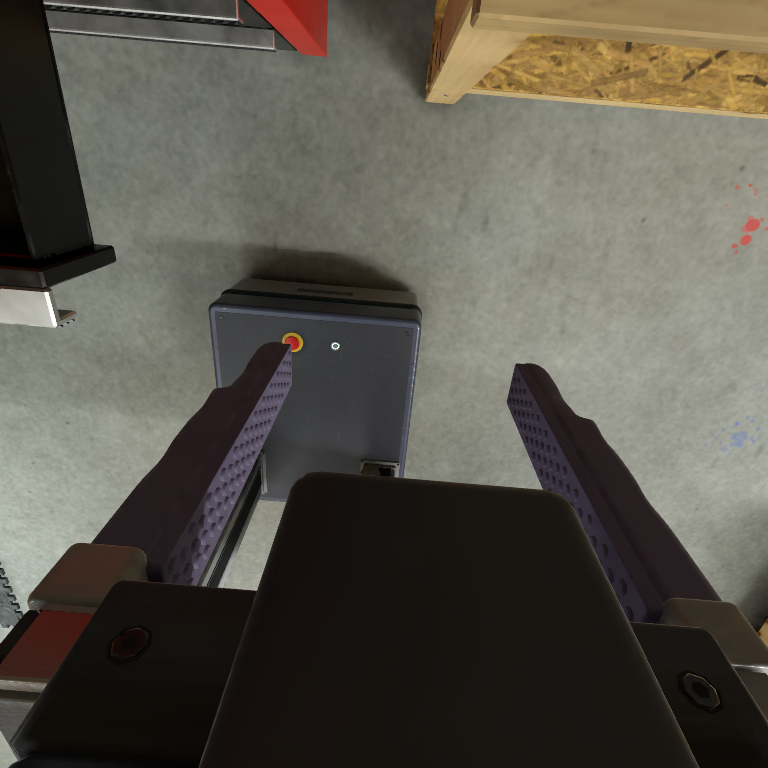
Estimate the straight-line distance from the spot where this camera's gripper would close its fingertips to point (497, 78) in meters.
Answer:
0.887

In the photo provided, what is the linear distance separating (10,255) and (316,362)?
77.2 cm

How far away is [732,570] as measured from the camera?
5.486ft

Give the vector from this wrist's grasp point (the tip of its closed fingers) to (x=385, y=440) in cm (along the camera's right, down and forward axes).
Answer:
(-0.3, 14.7, 98.3)

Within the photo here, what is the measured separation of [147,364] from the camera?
53.90 inches

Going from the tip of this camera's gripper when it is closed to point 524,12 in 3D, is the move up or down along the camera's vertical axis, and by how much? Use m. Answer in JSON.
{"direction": "up", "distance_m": 0.214}

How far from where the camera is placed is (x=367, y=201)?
3.733 ft

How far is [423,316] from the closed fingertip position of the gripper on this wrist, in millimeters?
1121

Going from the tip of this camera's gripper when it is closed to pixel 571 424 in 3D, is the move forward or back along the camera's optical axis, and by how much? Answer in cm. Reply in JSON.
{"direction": "back", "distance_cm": 4.2}

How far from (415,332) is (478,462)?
0.649 metres

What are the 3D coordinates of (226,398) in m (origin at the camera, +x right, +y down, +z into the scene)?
(-0.043, 0.004, 0.125)

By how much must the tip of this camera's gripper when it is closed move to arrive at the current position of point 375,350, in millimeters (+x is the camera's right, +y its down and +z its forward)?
(-26, -73, 871)

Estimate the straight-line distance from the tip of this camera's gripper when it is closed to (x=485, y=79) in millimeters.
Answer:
883

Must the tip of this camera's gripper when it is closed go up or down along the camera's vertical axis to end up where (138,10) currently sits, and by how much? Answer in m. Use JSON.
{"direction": "up", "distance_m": 0.461}

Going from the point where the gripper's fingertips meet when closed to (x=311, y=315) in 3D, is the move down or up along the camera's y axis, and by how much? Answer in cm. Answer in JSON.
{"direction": "up", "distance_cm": 14.8}

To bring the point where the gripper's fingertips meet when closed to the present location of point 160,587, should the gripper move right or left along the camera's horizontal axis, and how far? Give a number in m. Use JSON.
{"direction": "left", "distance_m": 0.036}

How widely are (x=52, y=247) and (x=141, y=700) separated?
34.8 centimetres

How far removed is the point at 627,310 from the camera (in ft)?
4.072

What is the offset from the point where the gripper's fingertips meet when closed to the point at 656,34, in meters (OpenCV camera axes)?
(0.157, -0.206, 0.104)

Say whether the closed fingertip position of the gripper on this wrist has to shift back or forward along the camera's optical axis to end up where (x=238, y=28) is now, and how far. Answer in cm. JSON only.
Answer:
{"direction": "forward", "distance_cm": 54.6}
